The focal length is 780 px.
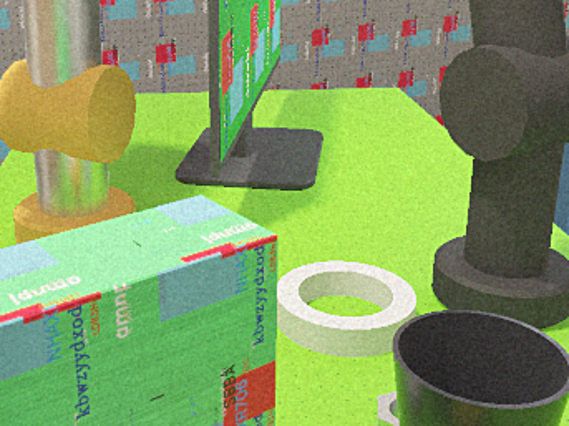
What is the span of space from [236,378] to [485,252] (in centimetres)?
37.5

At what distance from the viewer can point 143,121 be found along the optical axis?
3.803 feet

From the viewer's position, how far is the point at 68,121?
68.0cm

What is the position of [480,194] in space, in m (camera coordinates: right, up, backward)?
(0.155, 0.015, -0.640)

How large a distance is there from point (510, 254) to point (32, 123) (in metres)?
0.427

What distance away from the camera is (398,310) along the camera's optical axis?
0.618 m

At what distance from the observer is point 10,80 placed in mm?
701

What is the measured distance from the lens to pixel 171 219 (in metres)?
0.324

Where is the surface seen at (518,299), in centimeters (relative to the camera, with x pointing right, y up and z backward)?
(18.0, -6.6, -62.9)

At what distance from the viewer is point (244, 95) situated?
870mm

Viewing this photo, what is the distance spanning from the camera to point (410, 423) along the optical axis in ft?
1.373

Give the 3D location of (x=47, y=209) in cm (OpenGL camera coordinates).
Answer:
(-23.0, 0.3, -74.0)

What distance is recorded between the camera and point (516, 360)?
45.7cm

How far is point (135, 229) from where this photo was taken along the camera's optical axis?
1.029 ft

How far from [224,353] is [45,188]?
471 mm
